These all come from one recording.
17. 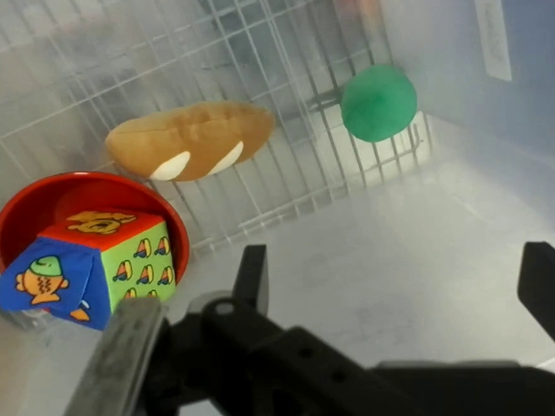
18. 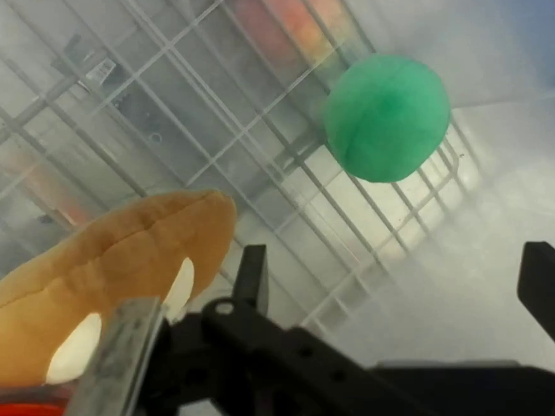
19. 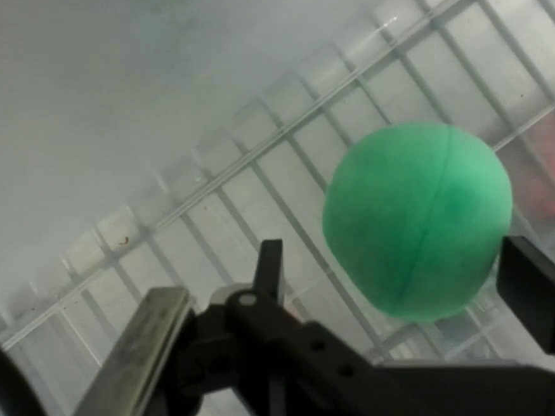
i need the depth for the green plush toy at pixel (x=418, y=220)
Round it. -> About 0.15 meters.
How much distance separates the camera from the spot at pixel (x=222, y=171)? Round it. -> About 0.22 meters.
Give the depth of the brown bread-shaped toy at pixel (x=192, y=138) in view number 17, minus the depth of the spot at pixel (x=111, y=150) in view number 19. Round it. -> 0.17 meters.
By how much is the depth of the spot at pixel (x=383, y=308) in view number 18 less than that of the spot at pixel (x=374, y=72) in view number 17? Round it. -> 0.09 meters.
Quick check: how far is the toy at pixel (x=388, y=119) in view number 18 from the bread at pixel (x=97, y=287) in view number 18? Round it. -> About 0.16 meters.
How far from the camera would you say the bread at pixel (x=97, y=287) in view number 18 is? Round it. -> About 0.22 meters.
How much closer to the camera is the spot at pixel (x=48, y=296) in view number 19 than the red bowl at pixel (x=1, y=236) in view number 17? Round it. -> 0.17 meters.
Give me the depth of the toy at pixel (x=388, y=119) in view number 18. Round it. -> About 0.22 meters.
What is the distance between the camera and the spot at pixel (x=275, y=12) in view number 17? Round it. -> About 0.40 meters.
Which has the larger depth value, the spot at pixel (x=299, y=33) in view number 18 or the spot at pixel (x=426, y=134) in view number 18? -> The spot at pixel (x=299, y=33) in view number 18.
